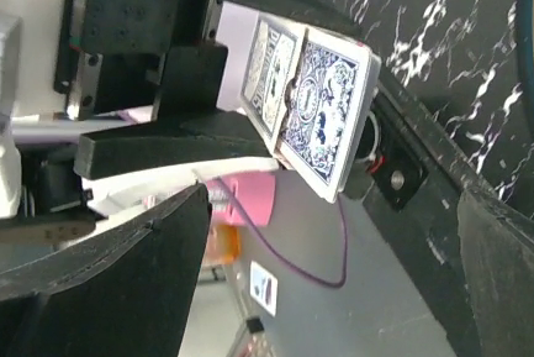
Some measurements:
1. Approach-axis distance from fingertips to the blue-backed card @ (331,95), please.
2.5 inches
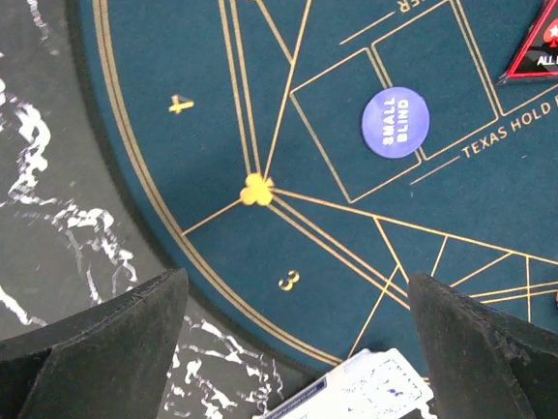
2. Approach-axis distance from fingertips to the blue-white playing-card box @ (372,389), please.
0.6 inches
